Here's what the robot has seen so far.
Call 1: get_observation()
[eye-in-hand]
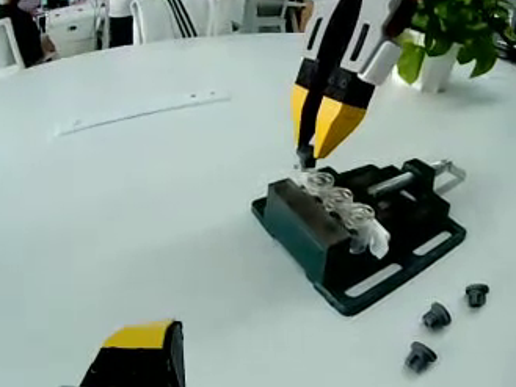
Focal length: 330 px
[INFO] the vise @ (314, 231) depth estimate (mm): 211
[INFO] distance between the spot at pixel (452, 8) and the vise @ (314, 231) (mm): 570
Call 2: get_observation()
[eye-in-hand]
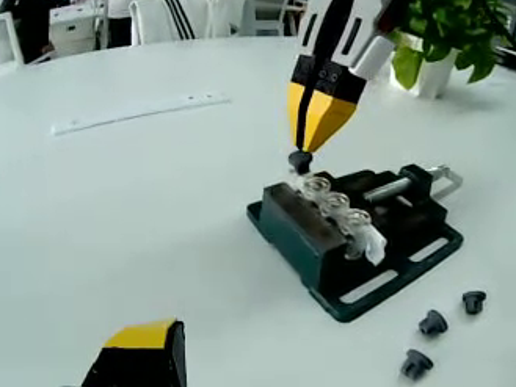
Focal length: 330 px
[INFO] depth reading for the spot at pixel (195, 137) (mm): 417
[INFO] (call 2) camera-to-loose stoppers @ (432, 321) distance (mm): 179
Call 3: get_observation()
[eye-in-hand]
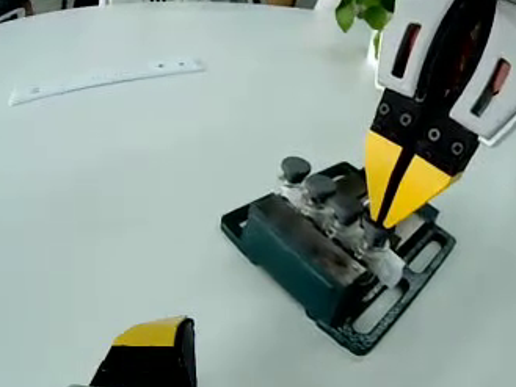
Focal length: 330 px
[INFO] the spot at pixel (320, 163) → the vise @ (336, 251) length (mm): 160
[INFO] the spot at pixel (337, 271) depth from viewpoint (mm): 169
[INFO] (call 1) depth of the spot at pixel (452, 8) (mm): 487
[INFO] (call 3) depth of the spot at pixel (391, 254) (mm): 175
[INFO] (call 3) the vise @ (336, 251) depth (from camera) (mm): 179
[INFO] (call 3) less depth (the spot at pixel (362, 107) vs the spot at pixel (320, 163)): spot at pixel (320, 163)
